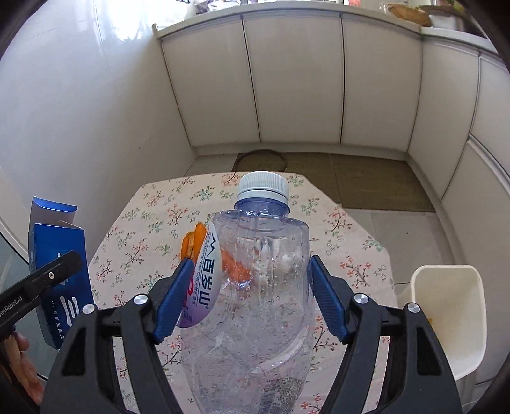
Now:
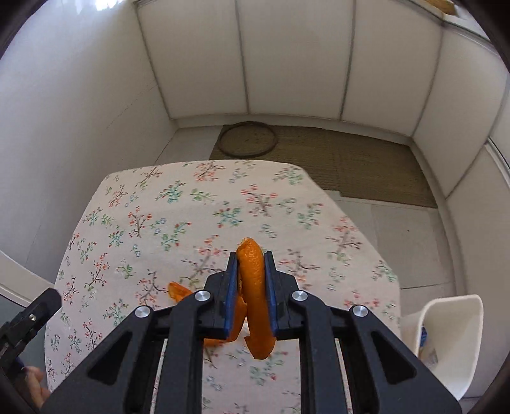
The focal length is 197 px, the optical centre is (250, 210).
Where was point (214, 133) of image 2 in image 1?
[230, 160]
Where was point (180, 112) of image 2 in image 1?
[200, 141]
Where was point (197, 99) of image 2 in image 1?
[215, 129]
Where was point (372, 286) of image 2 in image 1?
[362, 253]
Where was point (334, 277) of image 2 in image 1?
[330, 247]
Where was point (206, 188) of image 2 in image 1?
[231, 190]
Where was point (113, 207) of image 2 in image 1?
[152, 206]
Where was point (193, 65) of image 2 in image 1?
[212, 99]
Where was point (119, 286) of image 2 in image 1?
[156, 262]
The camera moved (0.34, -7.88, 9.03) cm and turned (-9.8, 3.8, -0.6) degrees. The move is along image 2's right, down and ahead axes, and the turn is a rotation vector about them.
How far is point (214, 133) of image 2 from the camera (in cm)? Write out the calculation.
In image 1: (230, 160)
Lens distortion: too large to triangulate
Depth: about 86.1 cm
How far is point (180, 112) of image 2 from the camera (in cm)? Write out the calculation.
In image 1: (200, 141)
Lens distortion: too large to triangulate
Depth: about 81.3 cm
